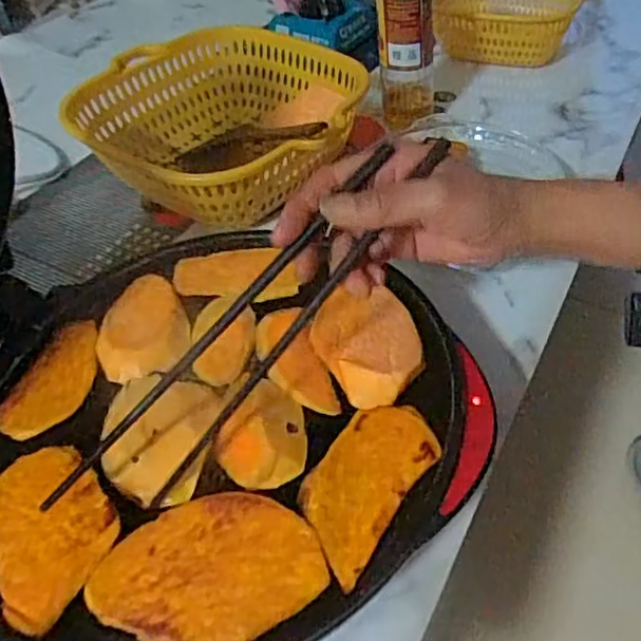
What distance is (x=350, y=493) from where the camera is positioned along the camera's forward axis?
37.2cm

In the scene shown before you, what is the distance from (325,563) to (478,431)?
105 mm

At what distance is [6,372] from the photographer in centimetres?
44.9

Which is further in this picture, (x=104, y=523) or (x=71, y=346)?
(x=71, y=346)

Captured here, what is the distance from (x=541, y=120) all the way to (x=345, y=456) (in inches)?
18.26

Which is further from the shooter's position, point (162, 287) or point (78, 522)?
point (162, 287)

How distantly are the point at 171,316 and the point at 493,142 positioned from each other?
1.183 ft

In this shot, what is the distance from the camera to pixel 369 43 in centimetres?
81.3

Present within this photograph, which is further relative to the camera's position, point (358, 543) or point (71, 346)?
point (71, 346)

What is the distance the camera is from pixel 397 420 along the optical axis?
1.292 feet

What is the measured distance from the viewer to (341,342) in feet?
1.389

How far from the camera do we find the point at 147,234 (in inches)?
24.23

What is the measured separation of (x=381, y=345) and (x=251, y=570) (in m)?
0.141

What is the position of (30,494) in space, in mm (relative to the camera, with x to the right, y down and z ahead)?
(-147, 85, 395)

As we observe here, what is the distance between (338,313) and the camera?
439 mm

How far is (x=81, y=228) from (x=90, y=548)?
1.149 feet

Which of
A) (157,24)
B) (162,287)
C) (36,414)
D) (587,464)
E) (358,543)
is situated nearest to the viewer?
(358,543)

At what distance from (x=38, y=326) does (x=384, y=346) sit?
0.736ft

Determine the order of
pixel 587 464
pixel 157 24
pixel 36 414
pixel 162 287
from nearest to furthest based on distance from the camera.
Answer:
pixel 36 414
pixel 162 287
pixel 587 464
pixel 157 24

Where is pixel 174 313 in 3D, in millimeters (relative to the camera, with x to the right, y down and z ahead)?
(-96, -9, 476)

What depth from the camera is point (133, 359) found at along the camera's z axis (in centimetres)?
44.8

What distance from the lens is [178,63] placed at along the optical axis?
679 millimetres

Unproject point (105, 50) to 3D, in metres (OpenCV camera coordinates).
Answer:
(-0.291, -0.371, 0.897)
